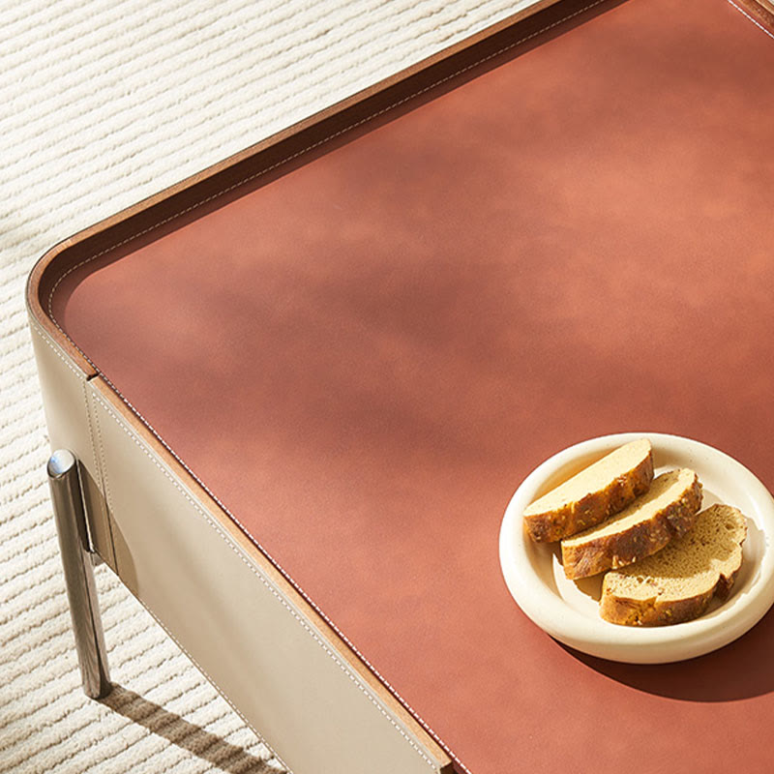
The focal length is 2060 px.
Determine the length of the bread slice at (679, 573). (in feet) Number only.
0.3
Which has the lower depth value, the bread slice at (679, 573) or the chrome metal leg at (78, 573)?
bread slice
For a 0.2 ft opening, is the bread slice at (679, 573) narrow enough?
yes
